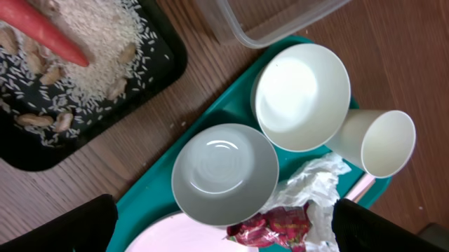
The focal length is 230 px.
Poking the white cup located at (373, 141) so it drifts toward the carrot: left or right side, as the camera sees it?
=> Right
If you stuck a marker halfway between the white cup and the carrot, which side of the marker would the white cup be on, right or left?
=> Right
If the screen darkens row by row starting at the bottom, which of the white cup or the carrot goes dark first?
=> The white cup
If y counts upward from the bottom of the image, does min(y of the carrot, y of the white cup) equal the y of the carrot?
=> No
